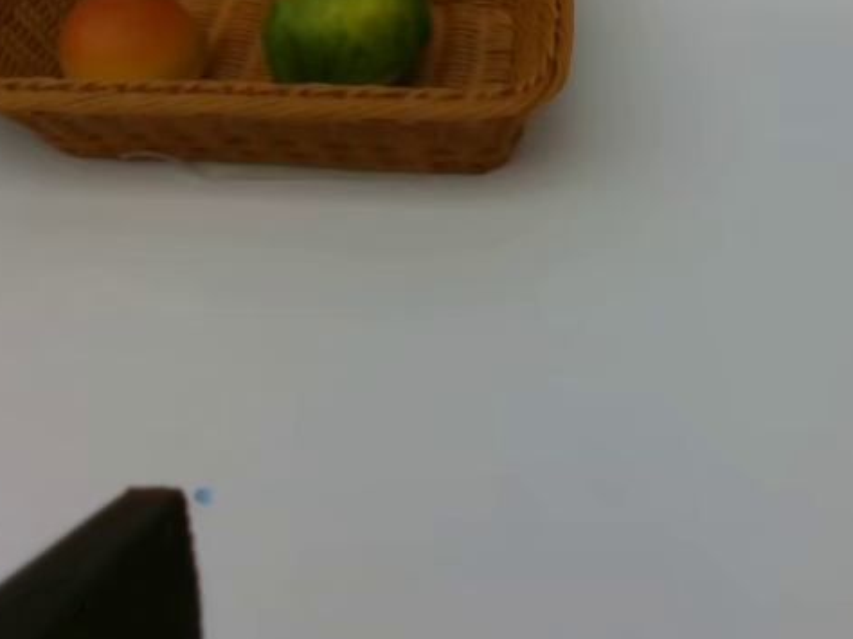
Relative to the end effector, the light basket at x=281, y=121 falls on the left.
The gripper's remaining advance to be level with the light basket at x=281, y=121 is 0.373 meters.
